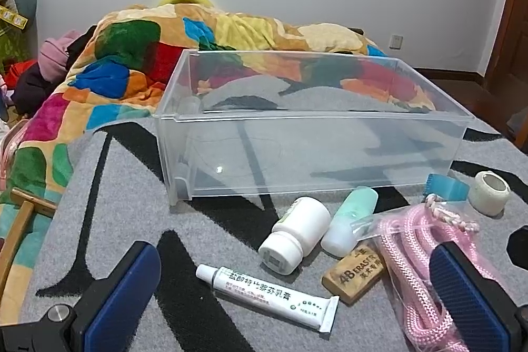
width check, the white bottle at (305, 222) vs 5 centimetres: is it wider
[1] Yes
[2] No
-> [2] No
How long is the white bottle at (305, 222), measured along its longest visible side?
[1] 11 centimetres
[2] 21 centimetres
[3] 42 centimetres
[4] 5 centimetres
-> [4] 5 centimetres
